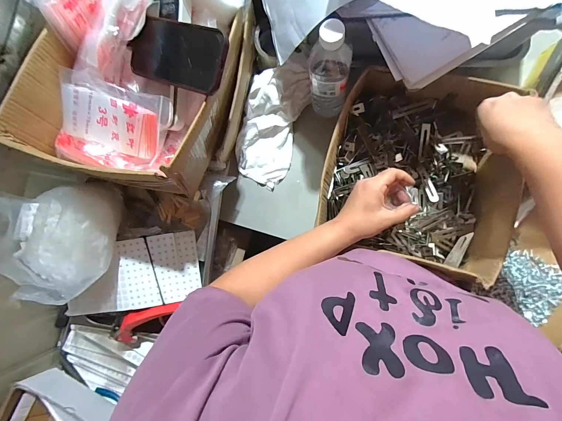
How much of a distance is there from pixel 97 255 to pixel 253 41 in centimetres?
47.1

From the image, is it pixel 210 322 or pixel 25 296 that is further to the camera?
pixel 25 296

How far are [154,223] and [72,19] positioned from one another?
33.3 centimetres

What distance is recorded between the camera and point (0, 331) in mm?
495

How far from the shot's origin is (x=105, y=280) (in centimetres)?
52.3

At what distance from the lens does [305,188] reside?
0.583m

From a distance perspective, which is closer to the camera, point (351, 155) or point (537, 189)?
point (537, 189)

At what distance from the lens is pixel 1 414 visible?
511 millimetres

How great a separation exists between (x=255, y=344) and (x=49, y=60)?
0.506 metres

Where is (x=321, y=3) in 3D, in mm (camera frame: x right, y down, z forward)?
(53, -274, 378)

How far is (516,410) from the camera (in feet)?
0.613

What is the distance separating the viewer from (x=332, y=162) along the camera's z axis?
479mm

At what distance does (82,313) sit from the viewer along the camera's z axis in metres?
0.540

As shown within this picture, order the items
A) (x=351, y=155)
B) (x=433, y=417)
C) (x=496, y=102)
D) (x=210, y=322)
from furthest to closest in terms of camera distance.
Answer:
(x=351, y=155), (x=496, y=102), (x=210, y=322), (x=433, y=417)

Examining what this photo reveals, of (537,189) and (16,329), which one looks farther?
(16,329)

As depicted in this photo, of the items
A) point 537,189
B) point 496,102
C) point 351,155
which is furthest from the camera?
point 351,155

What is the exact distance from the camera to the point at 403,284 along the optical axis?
0.280 meters

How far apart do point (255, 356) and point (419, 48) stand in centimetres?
44.3

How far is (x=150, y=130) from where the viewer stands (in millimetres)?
422

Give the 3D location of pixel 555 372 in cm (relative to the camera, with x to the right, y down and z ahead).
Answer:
(20.1, 11.8, 20.9)

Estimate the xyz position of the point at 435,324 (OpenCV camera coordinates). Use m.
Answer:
(0.134, 0.099, 0.249)

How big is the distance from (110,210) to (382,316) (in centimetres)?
46.6

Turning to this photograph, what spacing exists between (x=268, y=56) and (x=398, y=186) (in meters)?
0.353
